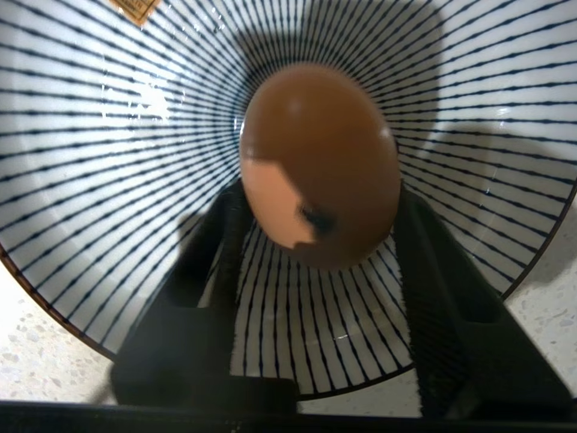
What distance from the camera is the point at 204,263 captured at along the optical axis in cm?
8.7

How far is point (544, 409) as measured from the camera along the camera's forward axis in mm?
61

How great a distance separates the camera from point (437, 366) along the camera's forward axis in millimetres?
76

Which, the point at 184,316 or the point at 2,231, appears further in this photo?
the point at 2,231

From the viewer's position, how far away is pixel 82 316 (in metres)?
0.11

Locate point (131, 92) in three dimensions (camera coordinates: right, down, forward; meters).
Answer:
(-0.045, -0.035, 0.110)

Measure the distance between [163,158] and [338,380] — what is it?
94 millimetres

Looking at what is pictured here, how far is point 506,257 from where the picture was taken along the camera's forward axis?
0.14m

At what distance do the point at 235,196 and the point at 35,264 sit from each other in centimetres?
5.7

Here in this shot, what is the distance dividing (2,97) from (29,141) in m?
0.01

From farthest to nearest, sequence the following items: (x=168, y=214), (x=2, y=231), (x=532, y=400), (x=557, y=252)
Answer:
1. (x=557, y=252)
2. (x=168, y=214)
3. (x=2, y=231)
4. (x=532, y=400)

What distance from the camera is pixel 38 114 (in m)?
0.10

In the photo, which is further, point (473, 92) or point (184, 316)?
point (473, 92)

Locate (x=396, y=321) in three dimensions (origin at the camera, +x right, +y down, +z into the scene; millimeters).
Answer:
(39, 38, 142)

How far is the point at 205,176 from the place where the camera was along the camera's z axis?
12.8 centimetres

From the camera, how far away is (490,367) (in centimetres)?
6.5

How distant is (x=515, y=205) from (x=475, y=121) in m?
0.03

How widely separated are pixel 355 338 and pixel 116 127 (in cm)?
10.6

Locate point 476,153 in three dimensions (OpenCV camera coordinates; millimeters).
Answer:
(66, -22, 138)

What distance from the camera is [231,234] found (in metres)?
0.10

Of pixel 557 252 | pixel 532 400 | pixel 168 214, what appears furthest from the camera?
pixel 557 252

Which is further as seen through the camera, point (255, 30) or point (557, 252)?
point (557, 252)

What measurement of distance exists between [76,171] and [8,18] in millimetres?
39
